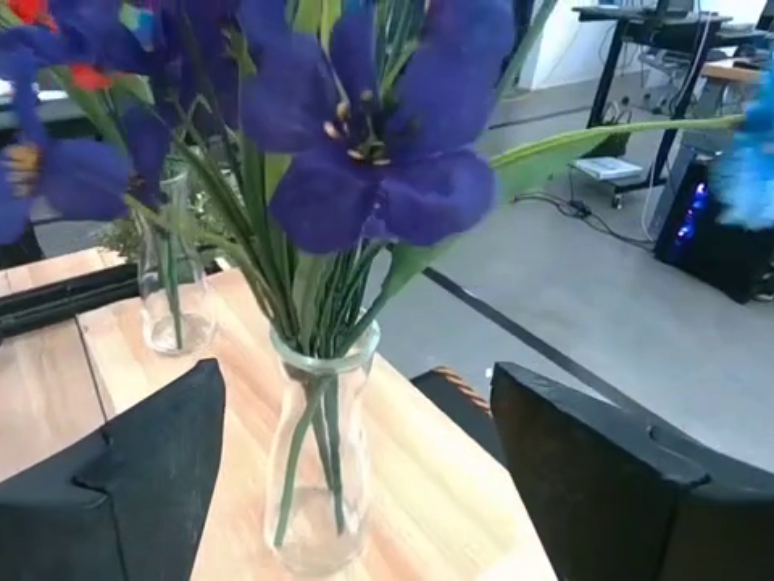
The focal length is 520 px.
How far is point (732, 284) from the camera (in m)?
2.20
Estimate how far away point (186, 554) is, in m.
0.08
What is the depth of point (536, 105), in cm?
421.5
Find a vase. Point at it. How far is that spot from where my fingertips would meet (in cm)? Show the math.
Where the fingertips would meet: pixel (369, 378), depth ≈ 10.9 cm
Vase: pixel (176, 292), depth ≈ 40.3 cm
Forward = object depth - fingertip depth = 40.3 - 10.9 = 29.4 cm
Right of the fingertips ≈ -12.0 cm
Down from the fingertips ≈ -1.6 cm
Total distance = √(forward² + right² + down²) = √(29.4² + (-12.0)² + (-1.6)²) = 31.8 cm
